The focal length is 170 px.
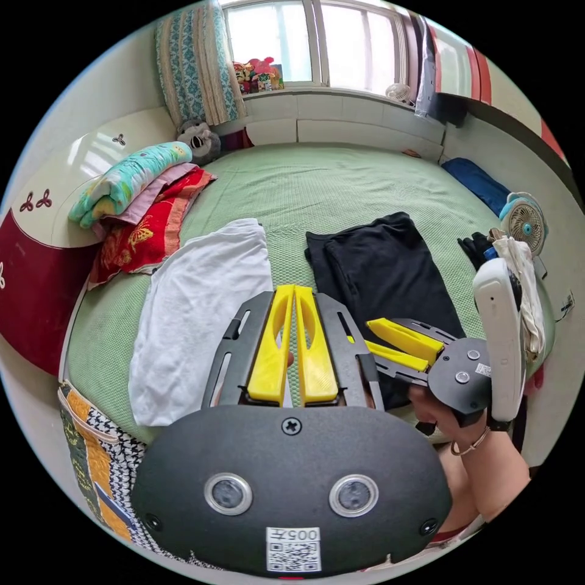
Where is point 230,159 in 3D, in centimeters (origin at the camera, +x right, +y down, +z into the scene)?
(-44.3, -92.5, 90.8)

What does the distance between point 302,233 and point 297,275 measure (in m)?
0.14

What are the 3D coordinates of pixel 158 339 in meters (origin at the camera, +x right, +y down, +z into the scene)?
(-0.246, 0.079, 0.242)

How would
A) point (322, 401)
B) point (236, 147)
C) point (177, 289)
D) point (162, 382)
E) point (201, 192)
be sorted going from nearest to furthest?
1. point (322, 401)
2. point (162, 382)
3. point (177, 289)
4. point (201, 192)
5. point (236, 147)

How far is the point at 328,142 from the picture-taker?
1.02 metres

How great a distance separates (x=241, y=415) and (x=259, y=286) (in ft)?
0.86

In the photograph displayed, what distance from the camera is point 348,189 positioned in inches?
21.91

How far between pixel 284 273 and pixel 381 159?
1.11m

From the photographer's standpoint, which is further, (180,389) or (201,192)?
(201,192)

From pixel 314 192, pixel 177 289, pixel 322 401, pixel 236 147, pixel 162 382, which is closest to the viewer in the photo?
pixel 322 401

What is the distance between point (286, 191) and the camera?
0.56 m

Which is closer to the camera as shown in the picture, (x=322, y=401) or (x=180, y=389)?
(x=322, y=401)

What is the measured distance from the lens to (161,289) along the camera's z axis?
11.42 inches

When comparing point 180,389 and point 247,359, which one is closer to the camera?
point 247,359

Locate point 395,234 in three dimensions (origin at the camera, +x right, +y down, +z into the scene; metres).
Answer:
(0.255, -0.155, 0.378)

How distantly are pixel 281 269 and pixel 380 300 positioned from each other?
0.21 metres

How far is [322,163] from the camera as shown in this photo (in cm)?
74.0

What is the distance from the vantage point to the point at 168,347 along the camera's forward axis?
0.806 feet

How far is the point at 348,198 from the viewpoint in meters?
0.51

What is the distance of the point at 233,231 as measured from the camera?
342 millimetres

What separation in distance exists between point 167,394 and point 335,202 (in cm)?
65.1

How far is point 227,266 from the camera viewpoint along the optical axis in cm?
32.0

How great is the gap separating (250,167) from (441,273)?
98.9cm
